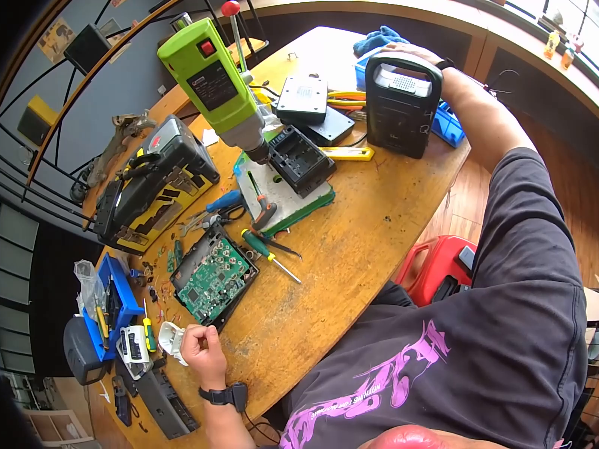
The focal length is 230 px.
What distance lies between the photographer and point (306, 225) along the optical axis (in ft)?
1.56

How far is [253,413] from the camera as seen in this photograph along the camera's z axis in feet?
1.23

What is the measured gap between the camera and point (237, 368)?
420mm

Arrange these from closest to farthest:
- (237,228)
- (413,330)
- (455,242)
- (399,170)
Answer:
(413,330)
(399,170)
(237,228)
(455,242)

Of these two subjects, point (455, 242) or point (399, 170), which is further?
point (455, 242)

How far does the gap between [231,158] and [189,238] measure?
23.8cm

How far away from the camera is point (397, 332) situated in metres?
0.36

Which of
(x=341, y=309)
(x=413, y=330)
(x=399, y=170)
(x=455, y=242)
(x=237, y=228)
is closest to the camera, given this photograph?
(x=413, y=330)

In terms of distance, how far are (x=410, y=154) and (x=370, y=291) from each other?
306mm

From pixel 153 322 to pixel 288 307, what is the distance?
1.354ft

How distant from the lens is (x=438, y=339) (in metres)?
0.23

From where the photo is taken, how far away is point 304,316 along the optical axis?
1.392 feet

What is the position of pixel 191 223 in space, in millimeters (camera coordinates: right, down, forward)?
(-284, -4, 558)

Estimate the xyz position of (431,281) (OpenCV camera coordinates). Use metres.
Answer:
(0.405, 0.176, 0.610)

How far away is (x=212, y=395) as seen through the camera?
0.35m

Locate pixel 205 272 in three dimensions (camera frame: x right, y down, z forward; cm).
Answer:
(-20.1, 10.1, 45.6)

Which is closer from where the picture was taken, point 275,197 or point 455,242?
point 275,197

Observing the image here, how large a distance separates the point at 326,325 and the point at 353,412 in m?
0.20

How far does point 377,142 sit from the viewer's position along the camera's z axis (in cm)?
47.3

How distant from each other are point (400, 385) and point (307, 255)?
11.83 inches

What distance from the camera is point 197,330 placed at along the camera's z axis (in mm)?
367

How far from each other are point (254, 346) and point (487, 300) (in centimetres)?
42.7
